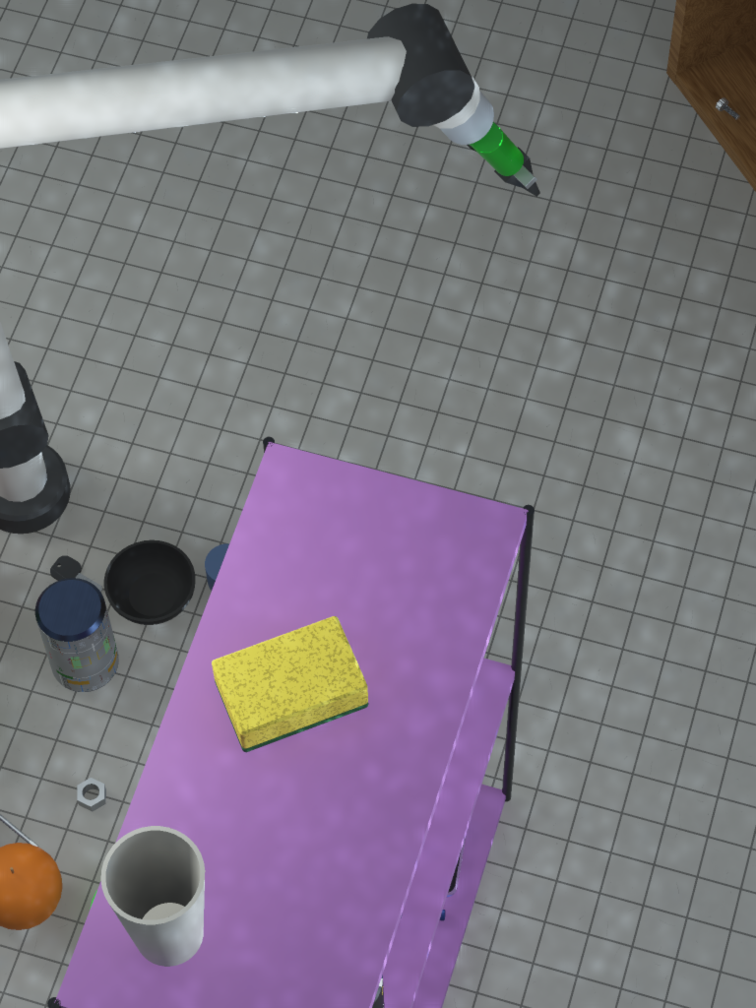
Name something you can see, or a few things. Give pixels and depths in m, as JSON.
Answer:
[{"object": "bowl", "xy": [150, 582], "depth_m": 2.451}, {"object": "can", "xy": [77, 634], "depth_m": 2.294}]

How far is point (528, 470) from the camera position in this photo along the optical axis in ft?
8.23

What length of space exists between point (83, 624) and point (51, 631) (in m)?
0.03

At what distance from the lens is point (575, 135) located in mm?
2710

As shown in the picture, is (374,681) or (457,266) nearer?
(374,681)

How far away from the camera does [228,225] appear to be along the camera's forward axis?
2.66 metres

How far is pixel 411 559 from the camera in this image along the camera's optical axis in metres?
1.82

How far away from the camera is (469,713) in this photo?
206.4 centimetres

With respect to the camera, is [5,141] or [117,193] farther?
[117,193]

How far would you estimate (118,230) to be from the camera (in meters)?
2.66

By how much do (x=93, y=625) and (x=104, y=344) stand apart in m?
0.41

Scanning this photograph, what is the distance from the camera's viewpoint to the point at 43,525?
2476 mm

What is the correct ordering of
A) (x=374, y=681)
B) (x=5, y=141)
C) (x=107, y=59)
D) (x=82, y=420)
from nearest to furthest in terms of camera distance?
(x=374, y=681)
(x=5, y=141)
(x=82, y=420)
(x=107, y=59)

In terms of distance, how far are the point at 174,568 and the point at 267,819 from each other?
749 mm

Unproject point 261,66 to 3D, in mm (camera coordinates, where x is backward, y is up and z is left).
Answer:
(-2055, 363, 97)

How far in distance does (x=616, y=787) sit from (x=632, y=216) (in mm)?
658

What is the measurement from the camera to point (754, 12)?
8.864 ft

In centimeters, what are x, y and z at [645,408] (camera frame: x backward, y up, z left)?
(-254.2, 9.8, -27.4)
